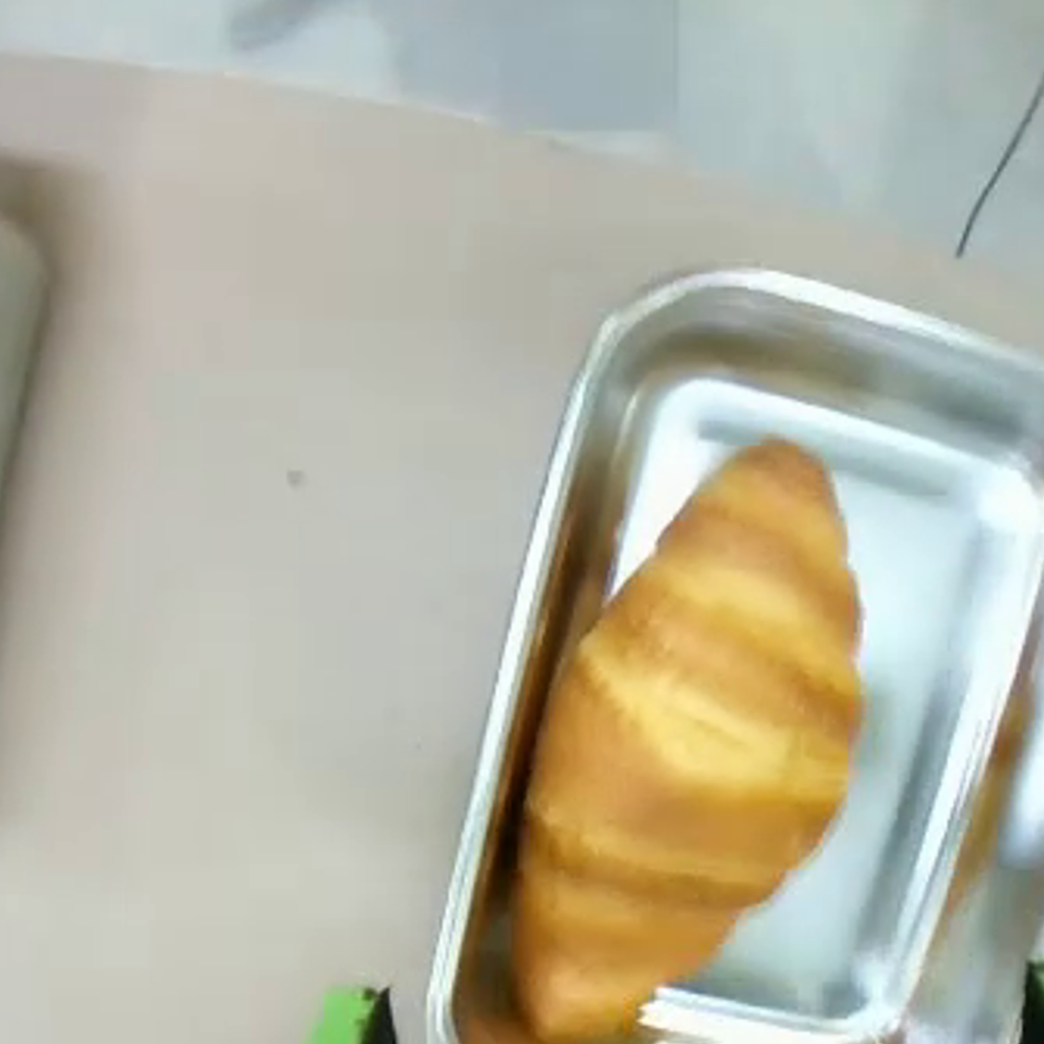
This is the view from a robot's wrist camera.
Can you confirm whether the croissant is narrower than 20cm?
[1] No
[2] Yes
2
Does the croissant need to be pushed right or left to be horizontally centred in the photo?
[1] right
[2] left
2
